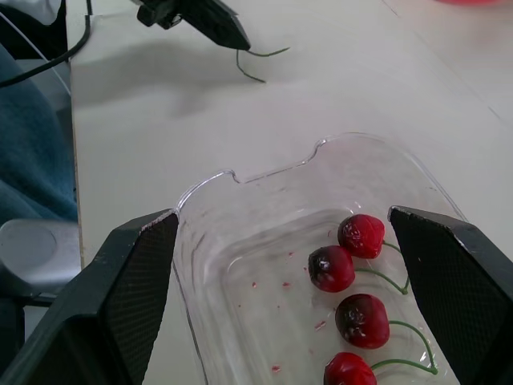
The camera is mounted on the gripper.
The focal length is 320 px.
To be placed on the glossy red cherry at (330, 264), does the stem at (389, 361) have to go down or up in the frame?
Up
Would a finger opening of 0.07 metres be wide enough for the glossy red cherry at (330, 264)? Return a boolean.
True
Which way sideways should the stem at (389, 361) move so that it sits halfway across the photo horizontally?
Left
